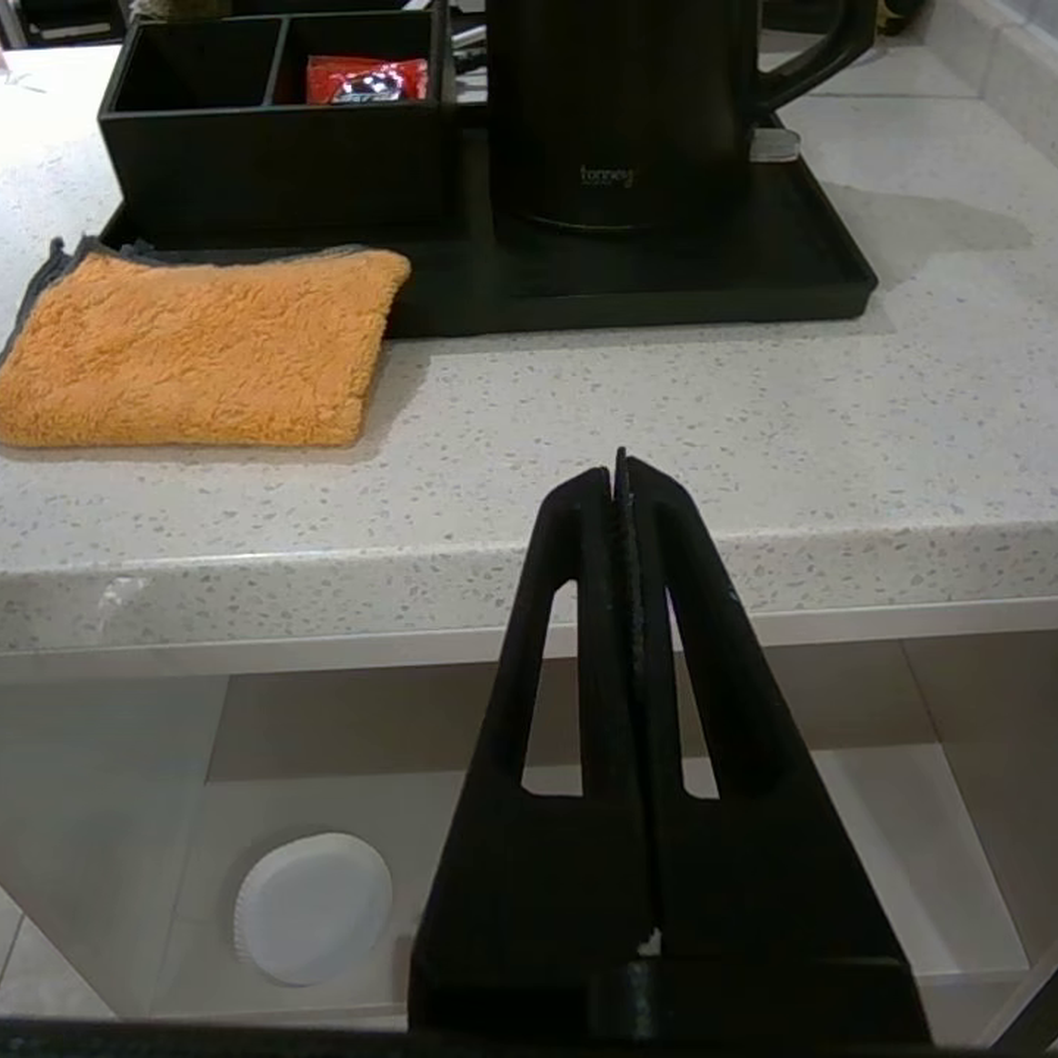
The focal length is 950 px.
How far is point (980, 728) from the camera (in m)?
0.64
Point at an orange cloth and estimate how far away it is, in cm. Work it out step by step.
Pixel: (171, 354)
Edge pixels: (9, 348), (378, 348)
Size in the image = 378 − 9 = 369 px
Physical size ≈ 14.7 cm
Distance from the camera = focal length × physical size ÷ size in the image = 950 × 14.7 ÷ 369 = 37.8 cm
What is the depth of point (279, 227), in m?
0.48
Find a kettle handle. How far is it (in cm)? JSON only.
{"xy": [785, 83], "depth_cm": 46.1}
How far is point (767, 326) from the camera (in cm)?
41.3
